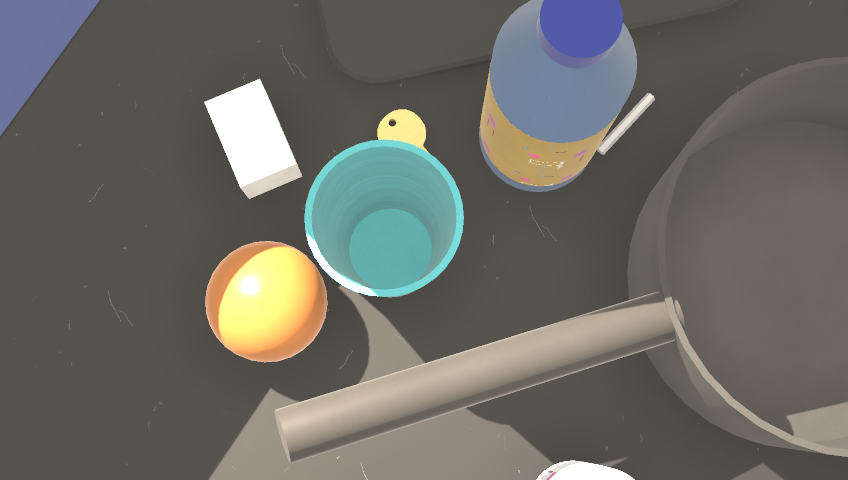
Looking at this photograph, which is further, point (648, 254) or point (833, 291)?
point (833, 291)

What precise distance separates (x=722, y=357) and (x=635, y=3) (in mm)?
181

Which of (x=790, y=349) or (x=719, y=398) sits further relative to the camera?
(x=790, y=349)

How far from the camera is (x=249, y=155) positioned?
0.593 m

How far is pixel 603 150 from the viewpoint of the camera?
620 mm

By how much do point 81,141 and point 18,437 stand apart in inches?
5.86

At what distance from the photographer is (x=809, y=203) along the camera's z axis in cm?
61.7

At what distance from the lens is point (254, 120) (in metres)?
0.595

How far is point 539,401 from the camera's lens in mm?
606

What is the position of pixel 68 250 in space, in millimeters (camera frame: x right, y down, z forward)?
(-176, 5, 618)

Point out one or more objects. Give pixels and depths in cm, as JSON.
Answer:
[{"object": "cup", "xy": [384, 218], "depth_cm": 61.6}, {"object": "block", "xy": [253, 139], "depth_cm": 59.4}]

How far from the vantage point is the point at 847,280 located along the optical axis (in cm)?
61.1

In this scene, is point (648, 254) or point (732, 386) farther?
point (732, 386)

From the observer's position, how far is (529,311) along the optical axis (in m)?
0.613

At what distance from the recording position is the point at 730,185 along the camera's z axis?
618mm

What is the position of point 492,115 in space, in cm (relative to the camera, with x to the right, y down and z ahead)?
(3.0, -5.4, 54.2)

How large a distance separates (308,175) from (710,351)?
0.216 metres

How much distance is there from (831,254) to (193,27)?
0.339 m
